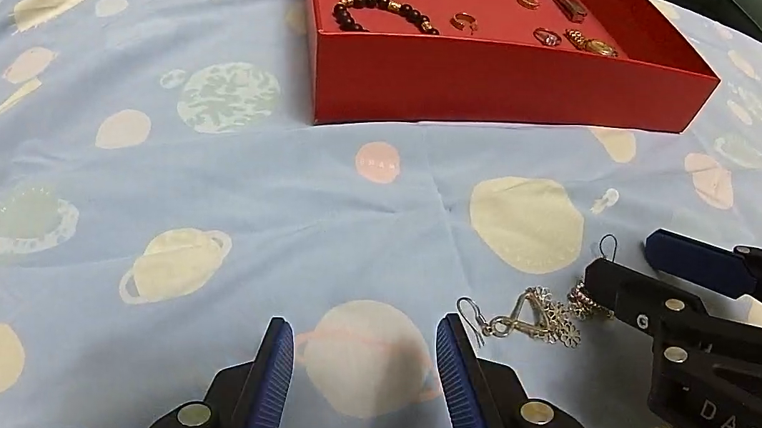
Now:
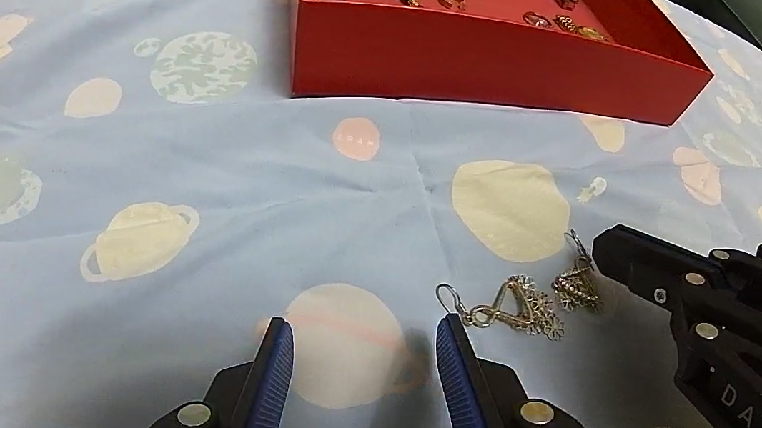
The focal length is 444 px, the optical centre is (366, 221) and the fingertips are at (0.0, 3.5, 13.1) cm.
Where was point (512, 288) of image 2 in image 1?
[529, 299]
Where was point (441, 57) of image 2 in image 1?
[455, 80]
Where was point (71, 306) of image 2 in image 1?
[111, 327]
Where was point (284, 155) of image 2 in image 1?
[309, 180]
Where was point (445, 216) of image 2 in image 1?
[464, 232]
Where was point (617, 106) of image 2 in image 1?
[627, 117]
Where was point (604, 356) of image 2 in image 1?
[618, 361]
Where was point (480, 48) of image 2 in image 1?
[492, 70]
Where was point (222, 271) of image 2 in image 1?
[253, 291]
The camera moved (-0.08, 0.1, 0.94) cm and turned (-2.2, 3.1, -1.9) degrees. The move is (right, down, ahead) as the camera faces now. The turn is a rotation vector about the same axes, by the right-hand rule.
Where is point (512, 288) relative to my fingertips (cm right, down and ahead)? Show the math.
In image 1: (529, 299)
Lens distortion: too large to triangulate
Depth ≈ 15.6 cm
Right of the camera ≈ 5.4 cm
Down from the camera ≈ 2.5 cm
From the fingertips = (right, down, depth) − fingertips = (5.4, 2.5, 15.6) − (0.0, 3.5, 13.1) = (5.4, -1.0, 2.5) cm
Between the fingers? no
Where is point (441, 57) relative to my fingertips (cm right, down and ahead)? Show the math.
In image 1: (455, 80)
Lens distortion: small
With the camera's turn undone = (455, 80) rotated by (2.2, -3.1, 1.9) degrees = (436, 65)
Parallax in y = 65 − 57 = 8 px, too small to triangulate
Depth ≈ 17.6 cm
Right of the camera ≈ 3.2 cm
Down from the camera ≈ -6.9 cm
From the fingertips = (right, down, depth) − fingertips = (3.2, -6.9, 17.6) − (0.0, 3.5, 13.1) = (3.2, -10.4, 4.5) cm
Between the fingers? no
